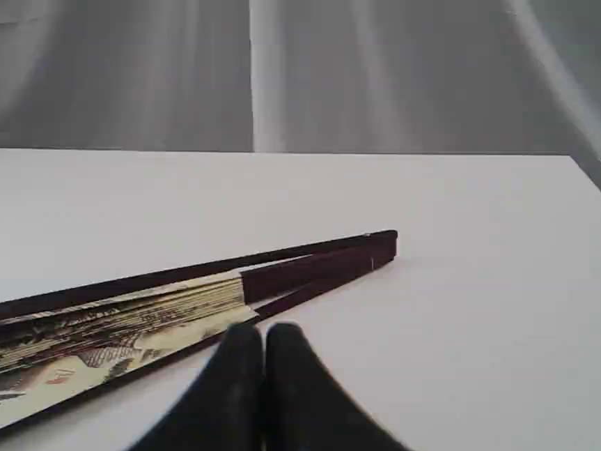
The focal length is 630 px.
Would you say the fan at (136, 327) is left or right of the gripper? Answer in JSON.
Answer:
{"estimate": "left"}
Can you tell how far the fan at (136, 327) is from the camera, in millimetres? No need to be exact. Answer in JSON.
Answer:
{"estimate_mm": 437}
